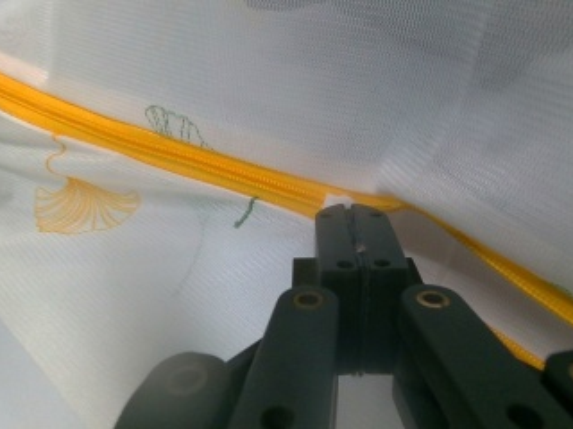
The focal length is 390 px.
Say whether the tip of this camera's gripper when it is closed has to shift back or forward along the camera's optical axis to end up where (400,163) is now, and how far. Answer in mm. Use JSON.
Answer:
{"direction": "forward", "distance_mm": 20}

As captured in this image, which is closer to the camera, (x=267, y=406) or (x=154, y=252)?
(x=267, y=406)

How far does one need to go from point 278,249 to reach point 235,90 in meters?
0.063

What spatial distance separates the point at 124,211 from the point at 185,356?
117mm

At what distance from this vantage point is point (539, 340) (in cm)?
10.0

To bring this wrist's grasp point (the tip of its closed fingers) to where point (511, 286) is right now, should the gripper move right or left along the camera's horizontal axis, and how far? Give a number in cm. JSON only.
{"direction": "right", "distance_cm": 4.7}

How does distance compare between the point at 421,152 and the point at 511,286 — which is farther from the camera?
the point at 421,152

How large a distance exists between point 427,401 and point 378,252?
3.1 centimetres

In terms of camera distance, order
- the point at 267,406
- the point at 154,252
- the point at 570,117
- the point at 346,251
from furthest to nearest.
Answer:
the point at 154,252 → the point at 570,117 → the point at 346,251 → the point at 267,406

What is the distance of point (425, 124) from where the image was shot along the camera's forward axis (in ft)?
0.427

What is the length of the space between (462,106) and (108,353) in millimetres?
152

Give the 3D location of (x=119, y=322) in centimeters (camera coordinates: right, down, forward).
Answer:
(-6.2, 4.1, 15.0)

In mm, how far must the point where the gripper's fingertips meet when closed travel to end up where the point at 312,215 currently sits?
23

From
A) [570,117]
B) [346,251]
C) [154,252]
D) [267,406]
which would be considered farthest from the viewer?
[154,252]

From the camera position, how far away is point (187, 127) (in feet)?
0.479

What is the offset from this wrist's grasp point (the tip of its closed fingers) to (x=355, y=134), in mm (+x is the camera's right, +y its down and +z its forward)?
(7, -36, 23)

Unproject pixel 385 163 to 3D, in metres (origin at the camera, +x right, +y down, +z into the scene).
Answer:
(0.034, -0.017, 0.130)

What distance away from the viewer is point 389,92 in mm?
135

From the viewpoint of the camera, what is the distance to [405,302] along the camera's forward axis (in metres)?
0.070

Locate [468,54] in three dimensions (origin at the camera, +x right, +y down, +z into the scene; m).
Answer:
(0.060, -0.053, 0.124)

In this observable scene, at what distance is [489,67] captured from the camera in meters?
0.121

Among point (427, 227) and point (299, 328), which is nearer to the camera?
point (299, 328)

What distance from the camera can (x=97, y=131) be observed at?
0.149 meters

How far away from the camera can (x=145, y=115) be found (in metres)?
0.148

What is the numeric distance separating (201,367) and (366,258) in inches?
1.58

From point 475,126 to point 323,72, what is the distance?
5.6 cm

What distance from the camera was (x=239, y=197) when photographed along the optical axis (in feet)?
0.461
